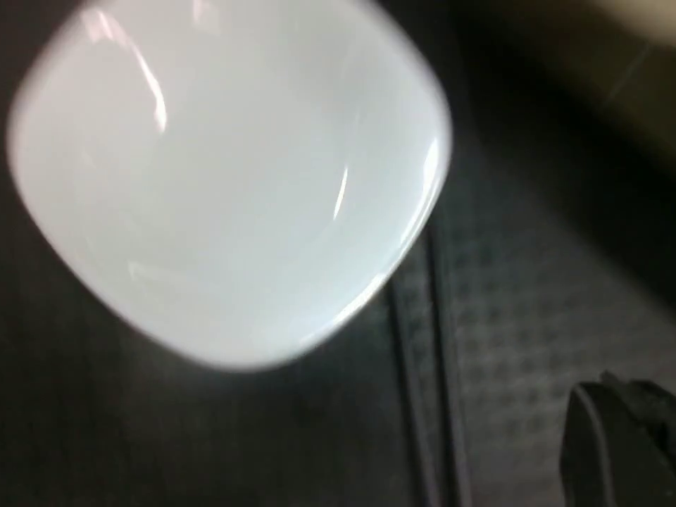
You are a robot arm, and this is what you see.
point [338, 236] camera depth ... 254 mm
straight-line distance point [338, 236] to point [222, 142] ... 59 mm
distance camera to point [222, 142] ... 259 mm
point [540, 70] observed depth ... 272 mm
